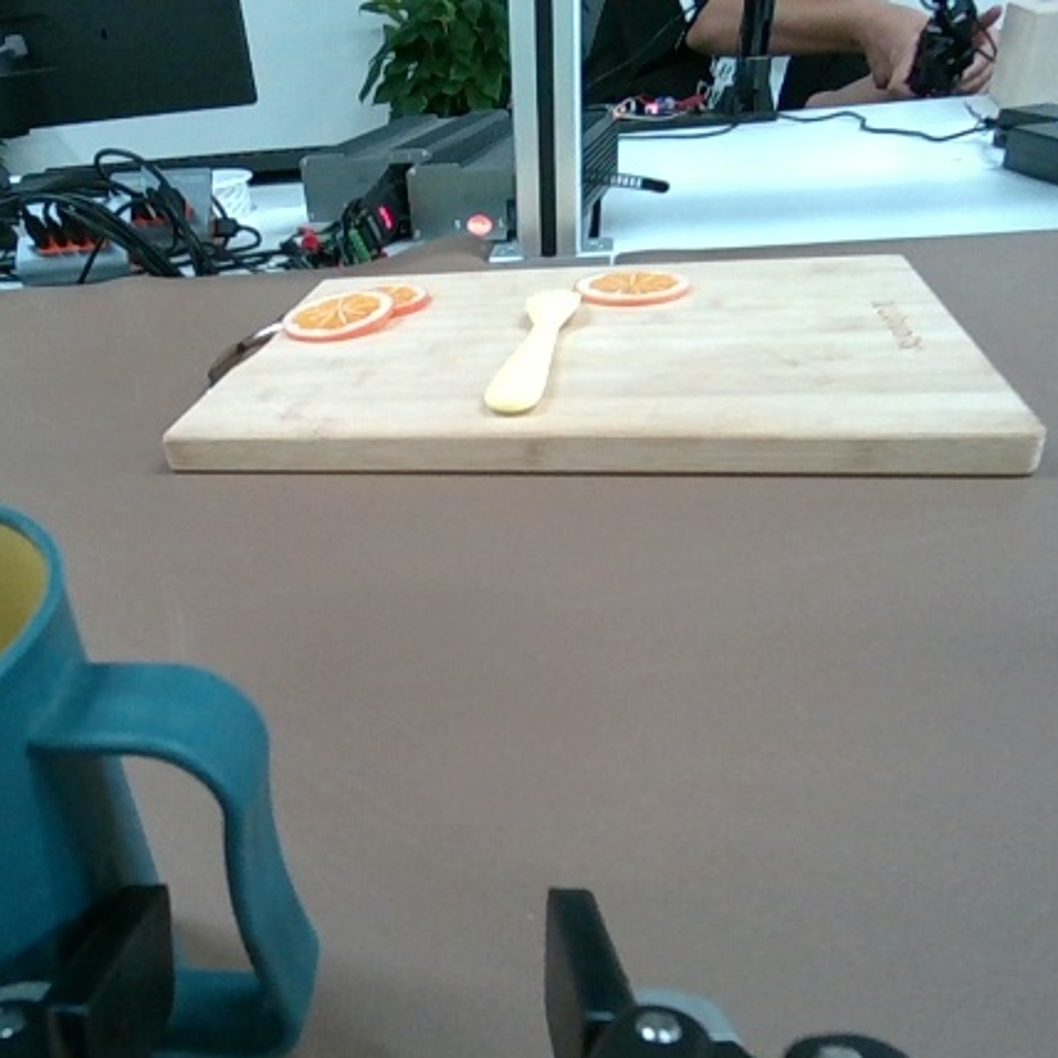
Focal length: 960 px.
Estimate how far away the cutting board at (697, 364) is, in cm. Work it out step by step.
Real span ≈ 33.0 cm
Edge pixels: (233, 363), (992, 366)
Span in the image = √((992 - 233)² + (366 - 363)²) = 759 px
Depth = focal length × real span / span in the image = 960 × 33.0 / 759 = 41.7 cm
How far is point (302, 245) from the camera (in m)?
0.73
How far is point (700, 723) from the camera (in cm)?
24.3
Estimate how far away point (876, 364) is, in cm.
38.7
